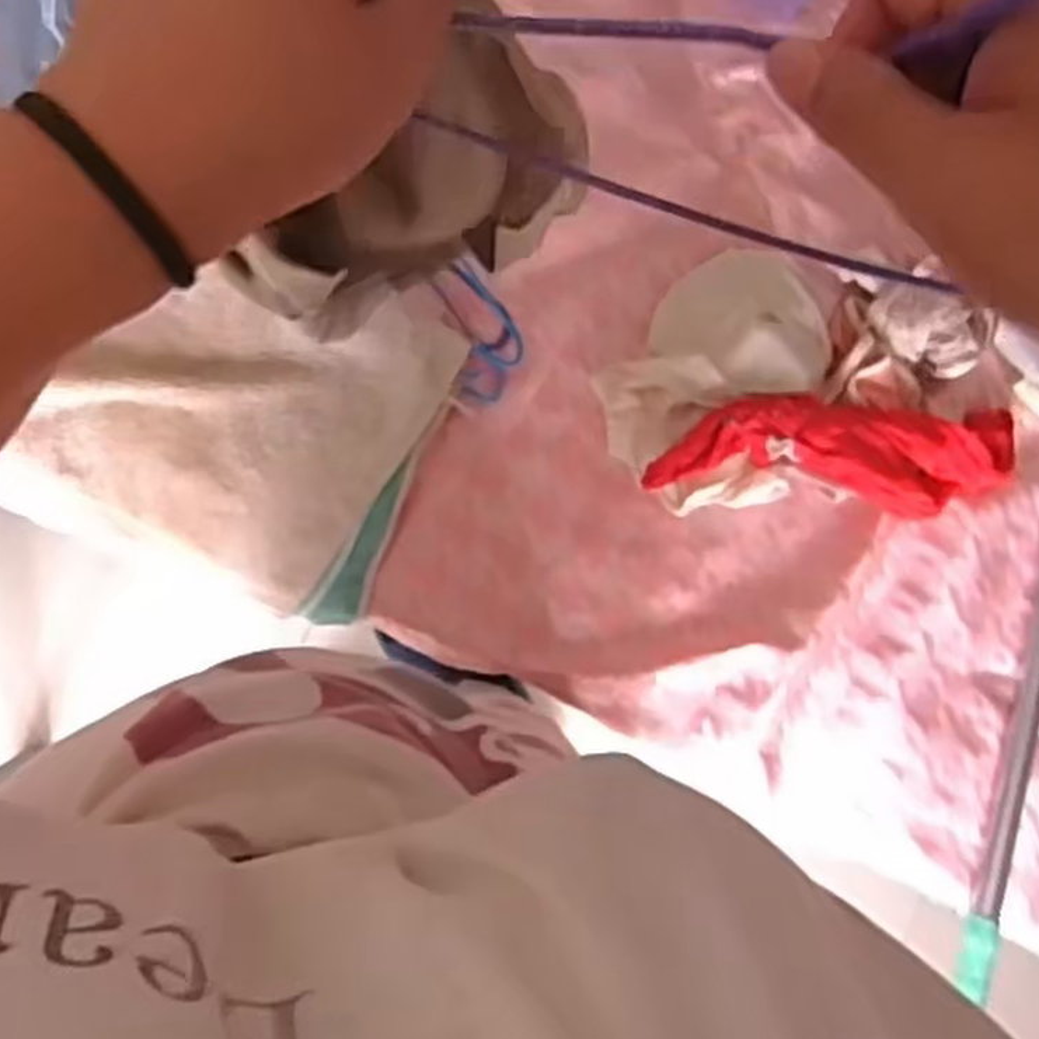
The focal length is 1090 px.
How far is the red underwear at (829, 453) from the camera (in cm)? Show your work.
Edges: (668, 448), (1014, 474)
Actual span ≈ 27.1 cm
Span in the image = √((1014 − 668)² + (474 − 448)²) = 347 px
Depth = focal length × actual span ÷ span in the image = 1090 × 27.1 ÷ 347 = 85.1 cm
